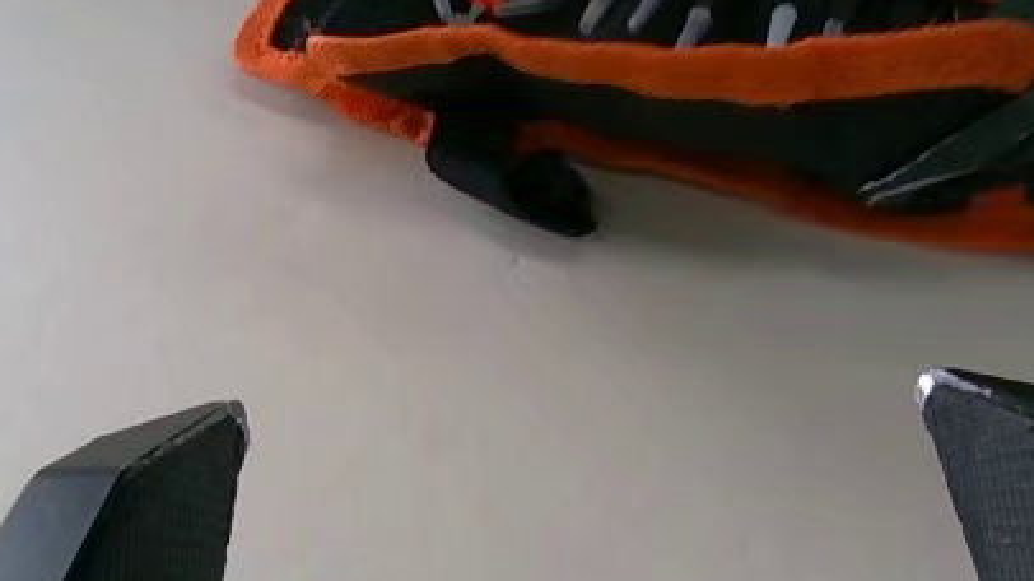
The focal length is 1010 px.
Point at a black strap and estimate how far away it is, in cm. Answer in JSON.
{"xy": [536, 189], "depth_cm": 21.2}
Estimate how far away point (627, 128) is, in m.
0.211
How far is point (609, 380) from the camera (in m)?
0.180
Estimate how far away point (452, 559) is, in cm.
15.5
